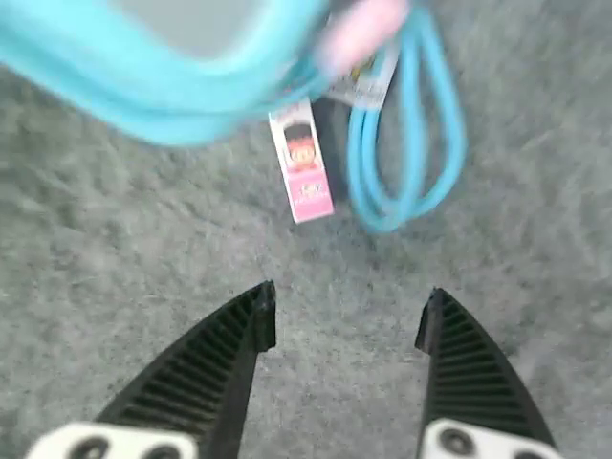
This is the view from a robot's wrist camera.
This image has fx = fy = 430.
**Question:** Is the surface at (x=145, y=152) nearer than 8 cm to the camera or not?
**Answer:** No

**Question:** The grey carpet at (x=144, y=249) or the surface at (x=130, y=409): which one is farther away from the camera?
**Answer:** The grey carpet at (x=144, y=249) is further away.

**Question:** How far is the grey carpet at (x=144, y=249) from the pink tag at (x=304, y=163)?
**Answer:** About 7.8 cm apart.

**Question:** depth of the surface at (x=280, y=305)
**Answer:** Estimated at 19.1 cm.

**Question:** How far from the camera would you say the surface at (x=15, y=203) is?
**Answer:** It's roughly 17.8 cm from the lens.

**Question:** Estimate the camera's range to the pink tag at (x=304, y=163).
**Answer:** Estimated at 16.6 cm.

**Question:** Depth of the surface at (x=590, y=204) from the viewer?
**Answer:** Its depth is about 19.2 cm.

